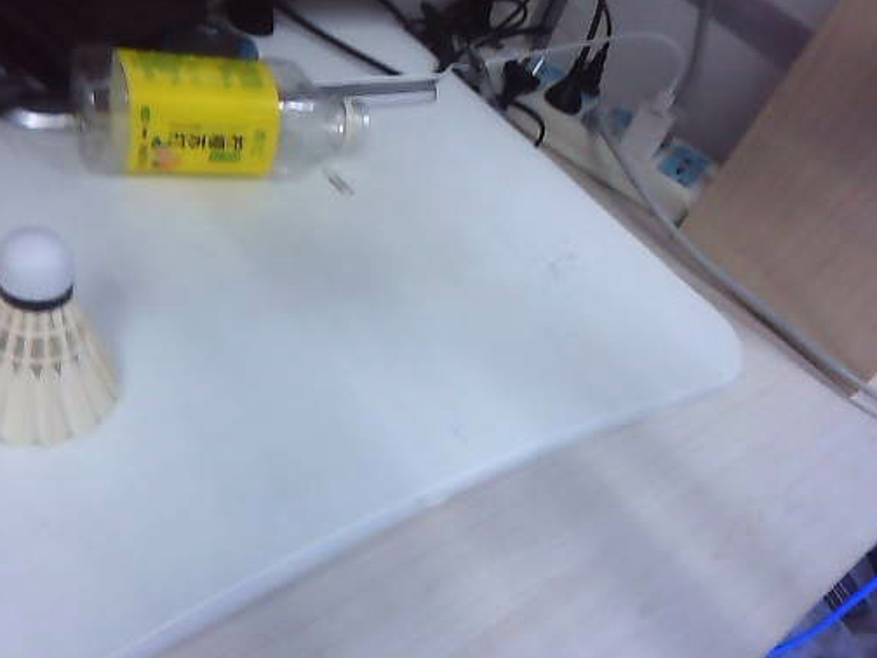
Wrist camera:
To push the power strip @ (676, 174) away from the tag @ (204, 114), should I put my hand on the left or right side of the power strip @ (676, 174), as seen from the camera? Left
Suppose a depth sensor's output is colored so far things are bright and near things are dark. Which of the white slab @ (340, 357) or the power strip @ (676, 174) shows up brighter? The power strip
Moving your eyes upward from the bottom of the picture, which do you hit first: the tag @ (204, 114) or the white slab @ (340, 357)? The white slab
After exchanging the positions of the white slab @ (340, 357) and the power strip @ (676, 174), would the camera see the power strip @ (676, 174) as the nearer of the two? Yes
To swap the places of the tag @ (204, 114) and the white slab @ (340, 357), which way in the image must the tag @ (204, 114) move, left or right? Right
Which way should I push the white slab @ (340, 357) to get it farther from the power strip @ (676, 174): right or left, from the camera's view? Left
